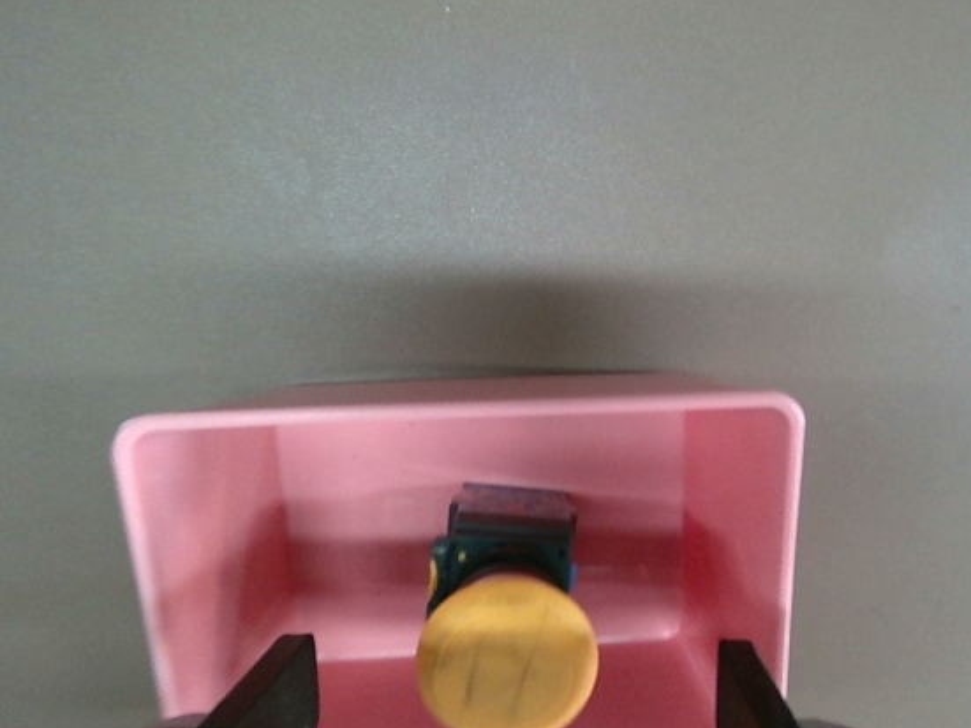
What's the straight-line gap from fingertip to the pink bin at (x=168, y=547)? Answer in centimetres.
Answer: 8.3 centimetres
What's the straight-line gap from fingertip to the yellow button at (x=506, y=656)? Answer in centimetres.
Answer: 2.4 centimetres
